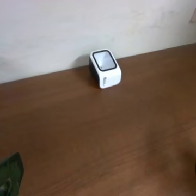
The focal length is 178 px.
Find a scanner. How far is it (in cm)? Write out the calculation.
Location: (105, 69)
Endpoints: (95, 51), (112, 85)
Size in pixels = sqrt((112 - 95)^2 + (85 - 51)^2) = 38 px
Physical size: about 13.9 cm
Distance = focal length * physical size / size in pixels = 178 * 13.9 / 38 = 65.1 cm
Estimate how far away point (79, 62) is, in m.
0.703
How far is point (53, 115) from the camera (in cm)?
54.3
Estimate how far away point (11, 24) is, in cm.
48.8
